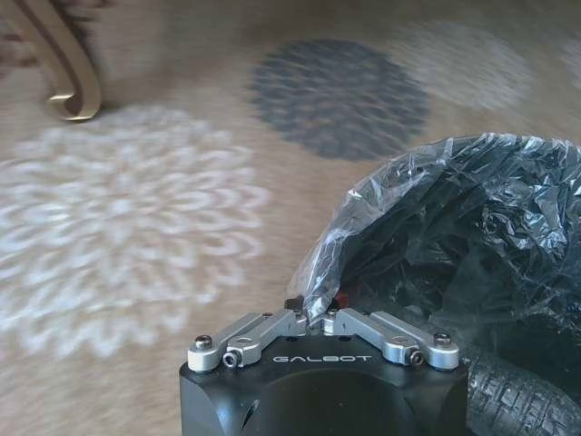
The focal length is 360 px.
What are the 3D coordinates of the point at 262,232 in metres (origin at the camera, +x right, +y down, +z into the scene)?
(-0.045, 0.014, 0.552)

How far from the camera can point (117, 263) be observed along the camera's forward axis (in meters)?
0.503

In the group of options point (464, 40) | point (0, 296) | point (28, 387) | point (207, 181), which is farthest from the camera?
point (464, 40)

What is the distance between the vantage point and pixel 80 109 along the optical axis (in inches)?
23.93

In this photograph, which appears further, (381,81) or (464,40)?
(464,40)

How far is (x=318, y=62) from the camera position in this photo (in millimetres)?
783

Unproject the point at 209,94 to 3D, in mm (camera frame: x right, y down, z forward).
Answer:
(-162, -250, 697)

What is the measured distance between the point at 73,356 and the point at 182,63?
22.92 inches

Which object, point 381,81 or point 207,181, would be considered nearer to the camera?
point 207,181

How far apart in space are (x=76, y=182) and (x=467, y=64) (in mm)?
858

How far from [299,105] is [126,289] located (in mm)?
457

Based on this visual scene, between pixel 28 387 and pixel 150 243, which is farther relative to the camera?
pixel 150 243

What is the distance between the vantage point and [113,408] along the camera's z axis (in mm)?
412

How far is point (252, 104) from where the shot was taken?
69.3 centimetres

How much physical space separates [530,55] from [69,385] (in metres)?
1.145

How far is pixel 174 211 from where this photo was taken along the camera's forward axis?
55.5cm

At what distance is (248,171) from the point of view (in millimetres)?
610

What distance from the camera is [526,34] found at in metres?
0.930

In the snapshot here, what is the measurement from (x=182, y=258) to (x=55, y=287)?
0.167 metres

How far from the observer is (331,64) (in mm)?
783

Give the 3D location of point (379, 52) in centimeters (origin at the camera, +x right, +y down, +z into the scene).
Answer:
(20.4, -39.7, 82.5)

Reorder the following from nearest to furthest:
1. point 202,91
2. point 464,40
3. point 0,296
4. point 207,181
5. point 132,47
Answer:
point 0,296 → point 207,181 → point 202,91 → point 132,47 → point 464,40

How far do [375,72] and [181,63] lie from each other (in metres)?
0.416
